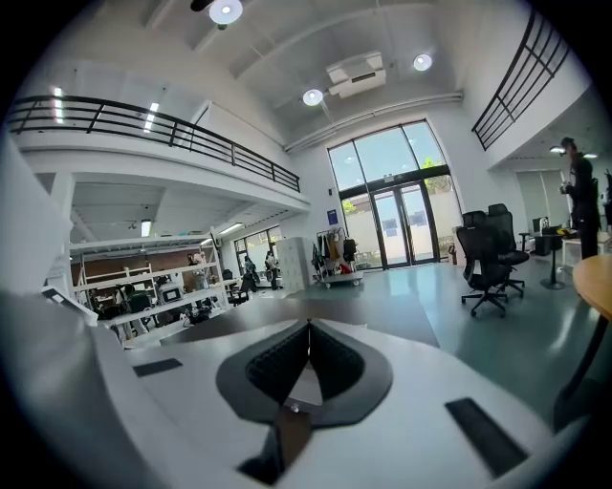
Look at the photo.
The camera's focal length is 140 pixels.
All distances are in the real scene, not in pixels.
The distance from the point at (x=335, y=184) to the point at (x=426, y=239) is three hundred thirty-six centimetres.
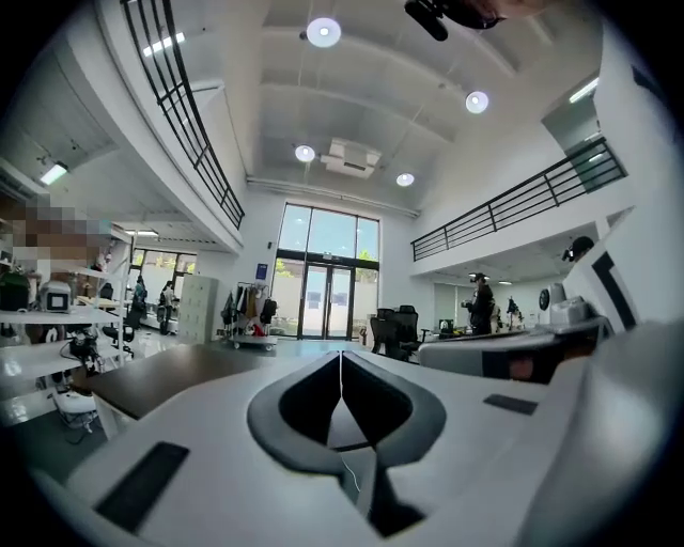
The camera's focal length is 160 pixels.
The distance from the point at (x=205, y=314) to the point at (x=403, y=198) is eight hundred nine centimetres.
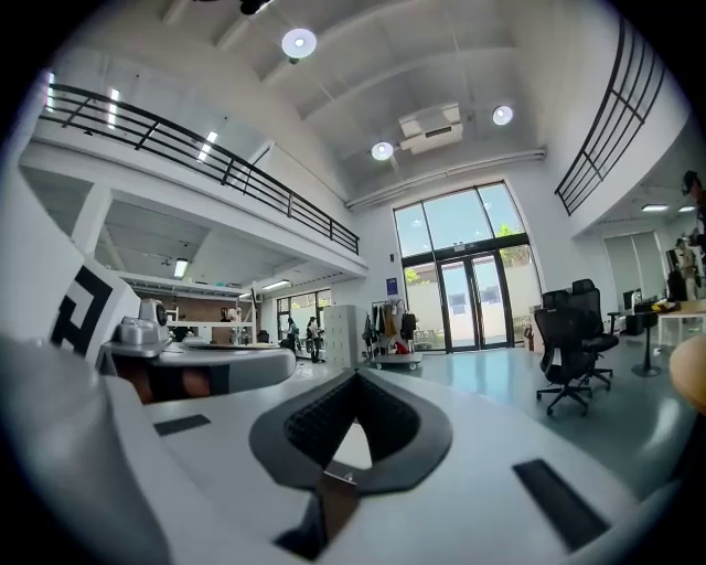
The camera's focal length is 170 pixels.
The distance from the point at (x=310, y=343) to the point at (x=334, y=330) is one hundred ten centimetres.
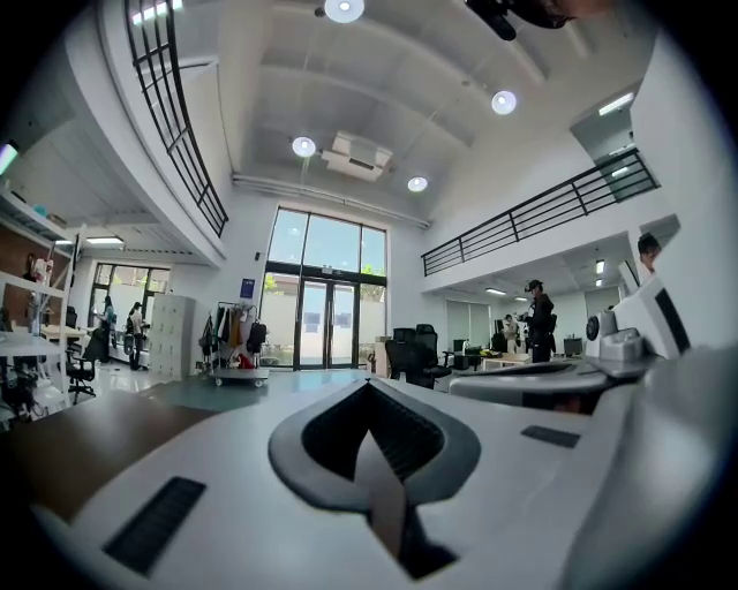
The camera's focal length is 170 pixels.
The distance from the point at (x=461, y=199) to the point at (x=423, y=265) is two hundred fifty-seven centimetres.
